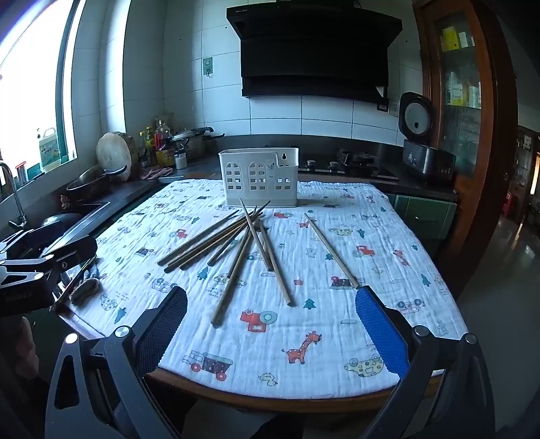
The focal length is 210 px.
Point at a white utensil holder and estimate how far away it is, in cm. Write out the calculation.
Position in the image: (257, 176)
Edge pixels: (222, 177), (297, 177)
Span in pixels = 297 - 222 = 75 px
Real span ≈ 18.9 cm
Distance from the camera = focal length × real span / span in pixels = 210 × 18.9 / 75 = 52.9 cm
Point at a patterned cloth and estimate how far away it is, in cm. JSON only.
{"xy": [314, 349], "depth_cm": 20.7}
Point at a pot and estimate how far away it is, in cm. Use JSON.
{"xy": [92, 183], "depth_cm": 72.4}
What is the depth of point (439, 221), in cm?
78.3
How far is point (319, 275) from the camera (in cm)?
31.5
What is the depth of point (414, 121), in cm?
89.4
